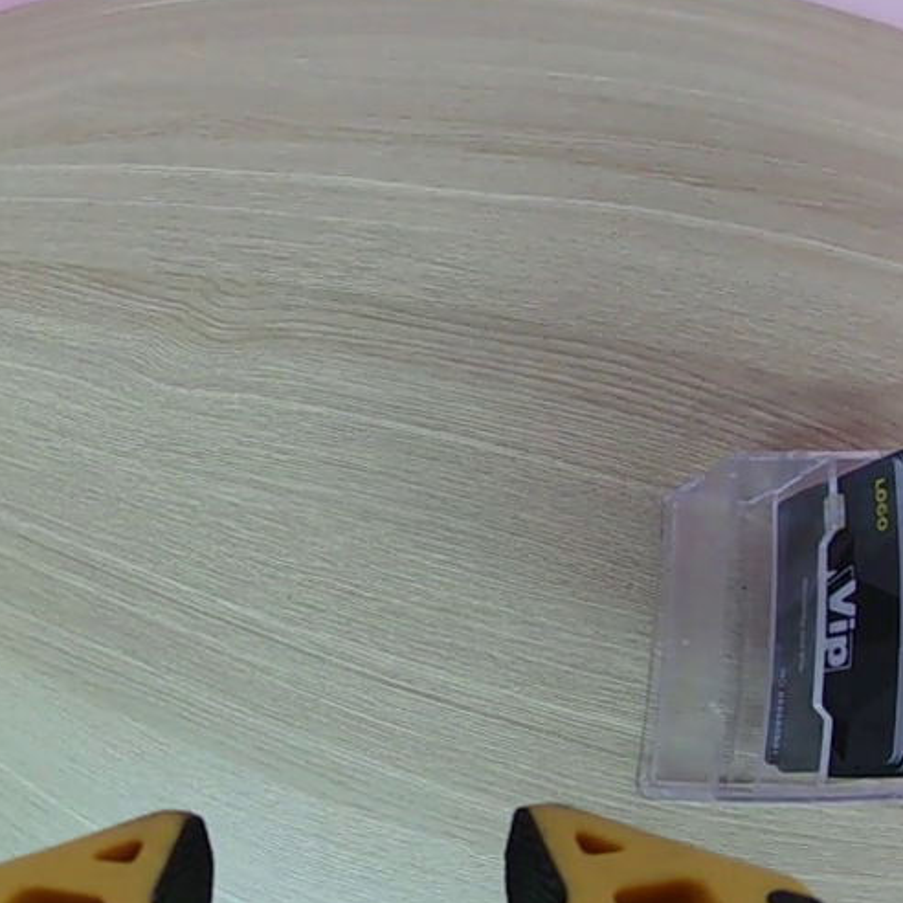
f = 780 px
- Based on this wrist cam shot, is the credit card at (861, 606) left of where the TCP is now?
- no
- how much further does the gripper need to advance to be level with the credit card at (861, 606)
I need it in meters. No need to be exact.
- 0.08 m
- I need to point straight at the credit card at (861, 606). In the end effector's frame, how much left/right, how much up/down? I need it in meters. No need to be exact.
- right 0.14 m; down 0.03 m
